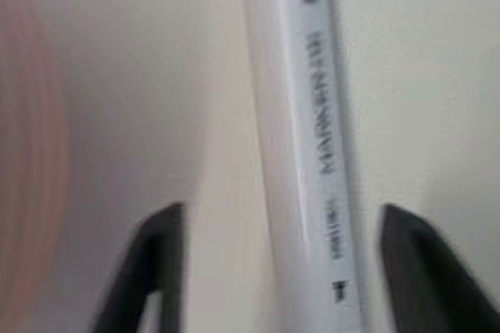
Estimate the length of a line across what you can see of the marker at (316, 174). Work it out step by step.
True size ≈ 2.0 cm
Endpoints: (265, 180), (348, 171)
Size in pixels = √((348 - 265)² + (180 - 171)²) = 83 px
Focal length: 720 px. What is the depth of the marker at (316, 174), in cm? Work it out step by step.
Distance = focal length × true size / size in pixels = 720 × 2.0 / 83 = 17.3 cm
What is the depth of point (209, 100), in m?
0.176
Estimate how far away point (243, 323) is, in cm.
18.1
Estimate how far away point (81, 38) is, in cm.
18.7
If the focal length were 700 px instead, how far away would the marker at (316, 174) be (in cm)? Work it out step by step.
Distance = focal length × true size / size in pixels = 700 × 2.0 / 83 = 16.9 cm
